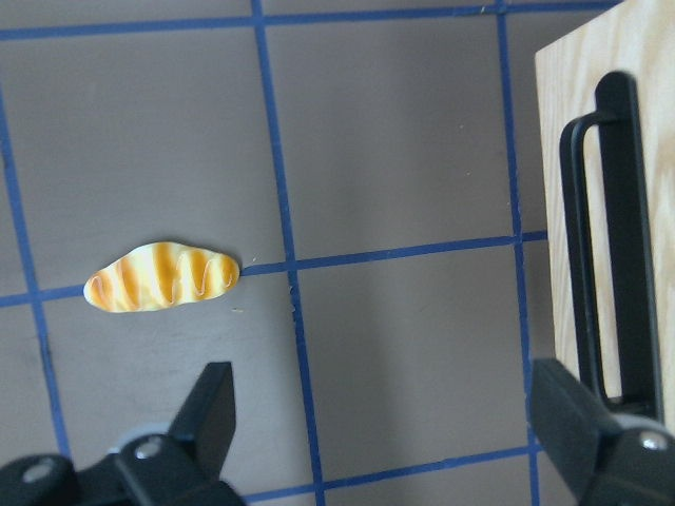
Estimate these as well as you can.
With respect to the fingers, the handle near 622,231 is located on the right.
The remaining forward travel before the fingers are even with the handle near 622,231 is 0.16 m.
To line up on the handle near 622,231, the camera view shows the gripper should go up.
